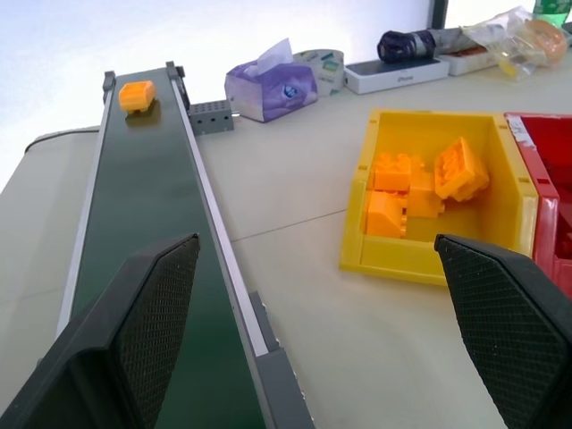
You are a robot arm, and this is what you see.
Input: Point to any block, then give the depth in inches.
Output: (136, 94), 17 inches
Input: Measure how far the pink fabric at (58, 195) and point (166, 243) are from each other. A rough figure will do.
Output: This photo doesn't show any pink fabric.
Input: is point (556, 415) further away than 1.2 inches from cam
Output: Yes.
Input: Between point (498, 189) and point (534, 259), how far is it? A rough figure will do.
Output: 3 inches.
